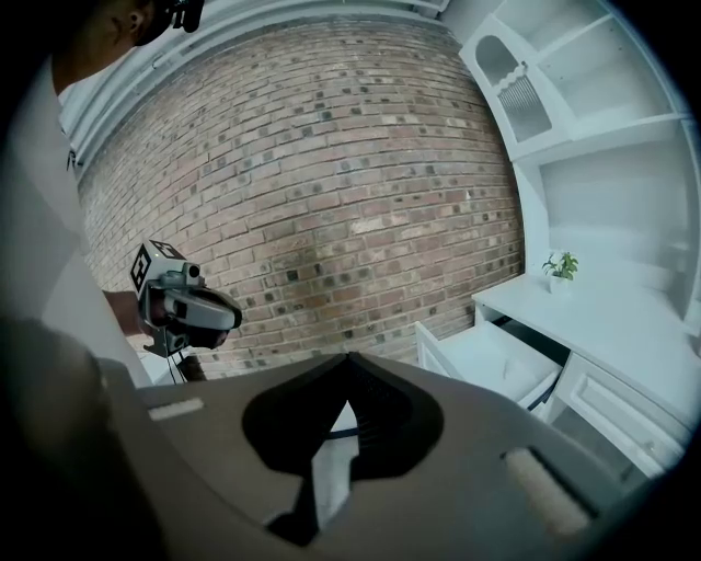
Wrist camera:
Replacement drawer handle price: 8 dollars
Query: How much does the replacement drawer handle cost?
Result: 8 dollars
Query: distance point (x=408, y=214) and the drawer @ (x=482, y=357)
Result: roughly 0.592 m
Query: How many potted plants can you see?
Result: I can see one potted plant.
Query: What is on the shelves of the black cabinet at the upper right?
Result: The cabinet is white, not black, and its visible shelves look empty.
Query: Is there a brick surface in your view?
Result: Yes, there is.
